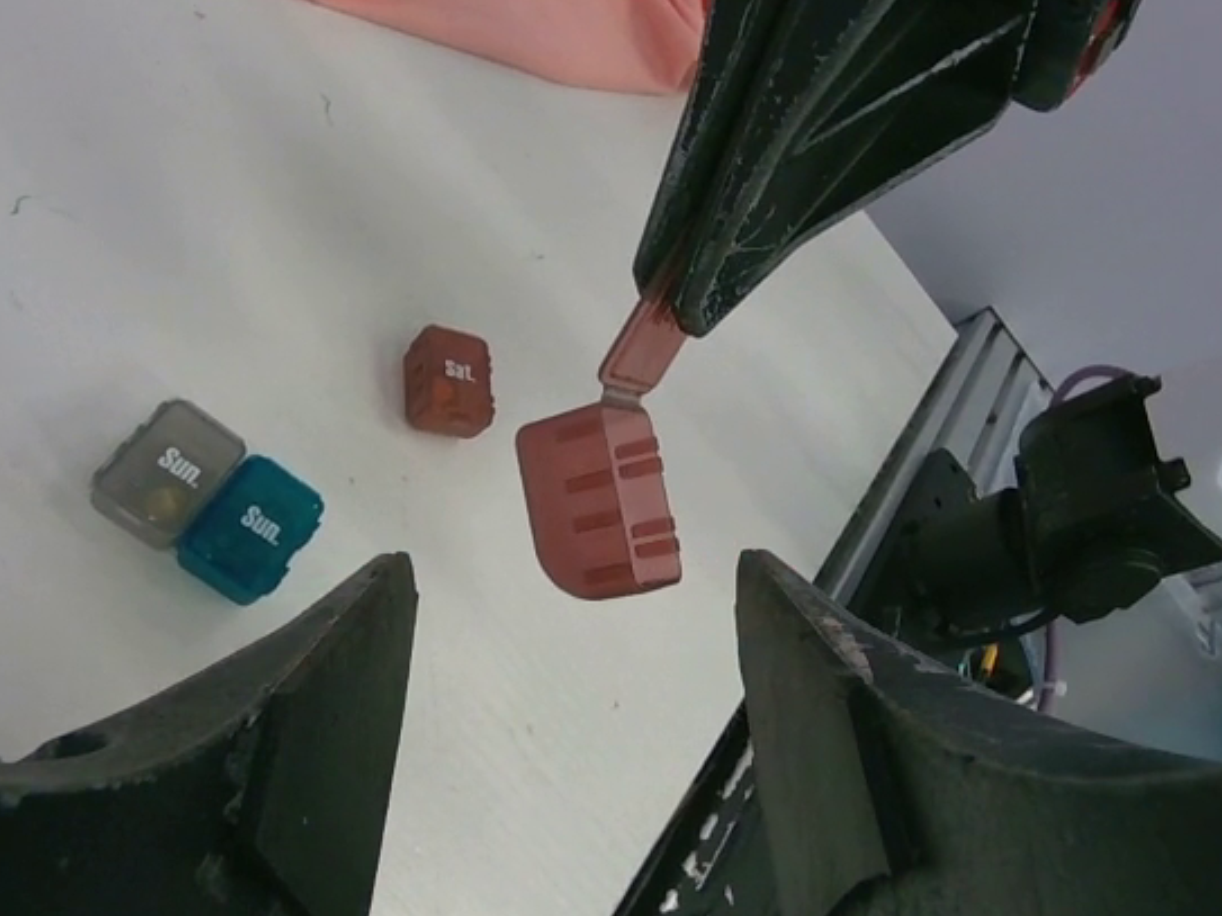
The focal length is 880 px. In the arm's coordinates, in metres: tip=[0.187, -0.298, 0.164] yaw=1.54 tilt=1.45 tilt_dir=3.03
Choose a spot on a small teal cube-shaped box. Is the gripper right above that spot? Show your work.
Small teal cube-shaped box: at (239, 545)
Spot straight below the gripper: (283, 747)
Gap right in the image ≈ -0.028 m
Gap up in the image ≈ 0.048 m
Image right, in the arm's axes = (cos(yaw), sin(yaw)) = (cos(1.54), sin(1.54)) = (0.031, 1.000)
Image up, in the arm's axes = (-sin(yaw), cos(yaw)) = (-1.000, 0.031)
Move = gap right * image right + gap up * image up = -0.028 * (0.031, 1.000) + 0.048 * (-1.000, 0.031) = (-0.049, -0.027) m
New position = tip + move = (0.187, -0.298) + (-0.049, -0.027) = (0.138, -0.325) m
Distance to move = sqrt((-0.049)^2 + (-0.027)^2) = 0.056 m
Lined up (within 0.02 m)? 0.056 >= 0.02, so no
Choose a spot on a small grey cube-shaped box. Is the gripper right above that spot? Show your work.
Small grey cube-shaped box: at (163, 473)
Spot straight below the gripper: (283, 747)
Gap right in the image ≈ -0.053 m
Gap up in the image ≈ 0.064 m
Image right, in the arm's axes = (cos(yaw), sin(yaw)) = (cos(1.54), sin(1.54)) = (0.031, 1.000)
Image up, in the arm's axes = (-sin(yaw), cos(yaw)) = (-1.000, 0.031)
Move = gap right * image right + gap up * image up = -0.053 * (0.031, 1.000) + 0.064 * (-1.000, 0.031) = (-0.066, -0.051) m
New position = tip + move = (0.187, -0.298) + (-0.066, -0.051) = (0.121, -0.349) m
Distance to move = sqrt((-0.066)^2 + (-0.051)^2) = 0.083 m
Lined up (within 0.02 m)? 0.083 >= 0.02, so no
